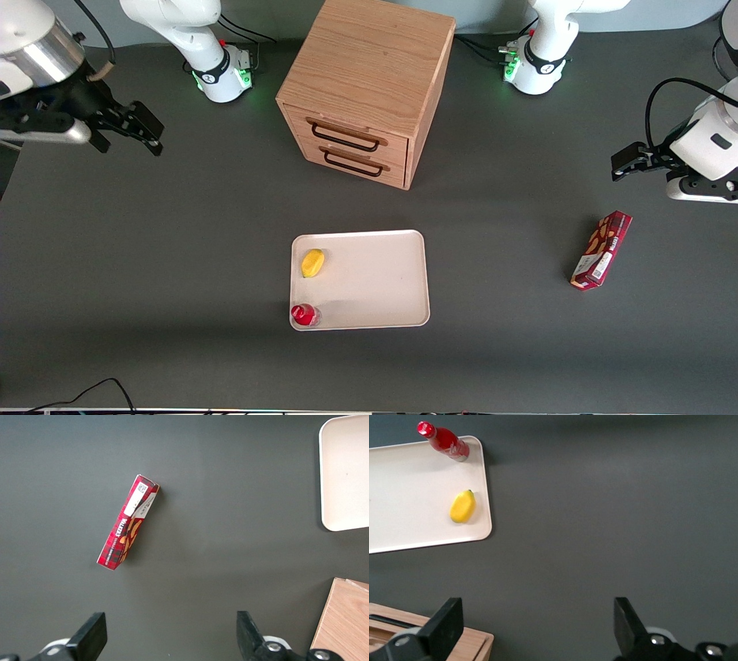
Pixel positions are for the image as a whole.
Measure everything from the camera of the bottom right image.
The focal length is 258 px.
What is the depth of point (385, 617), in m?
0.558
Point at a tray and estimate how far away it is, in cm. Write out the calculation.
Position in the image: (395, 501)
Edge pixels: (407, 443), (419, 547)
Apparent span = sqrt((419 - 407)^2 + (547 - 443)^2) = 105 px
Physical span ≈ 26.7 cm
Depth = focal length * physical span / apparent span = 258 * 26.7 / 105 = 65.6 cm
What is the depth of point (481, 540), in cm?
65.6
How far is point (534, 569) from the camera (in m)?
0.657
